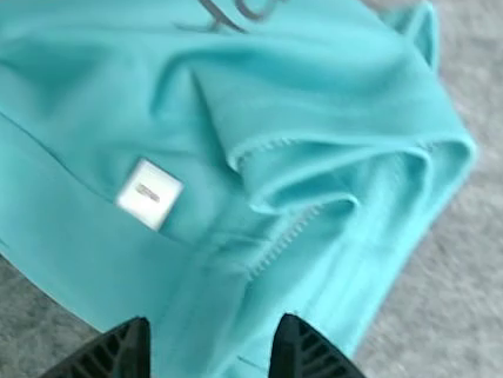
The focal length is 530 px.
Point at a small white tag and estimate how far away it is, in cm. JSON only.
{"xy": [149, 192], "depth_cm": 15.5}
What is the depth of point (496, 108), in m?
0.18
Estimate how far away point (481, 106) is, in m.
0.19
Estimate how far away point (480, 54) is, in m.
0.19
